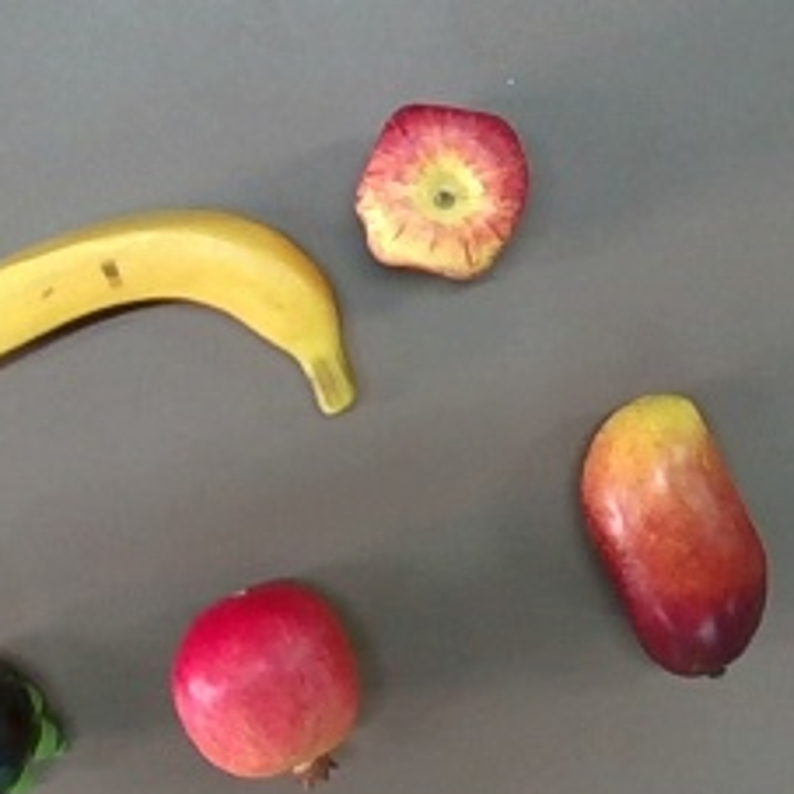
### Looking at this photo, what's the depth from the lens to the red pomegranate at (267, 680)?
0.537 m

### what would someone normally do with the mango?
eat it

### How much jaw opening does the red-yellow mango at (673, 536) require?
0.064 m

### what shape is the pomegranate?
roughly round

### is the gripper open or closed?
you can't tell, because no gripper is visible in the photo.

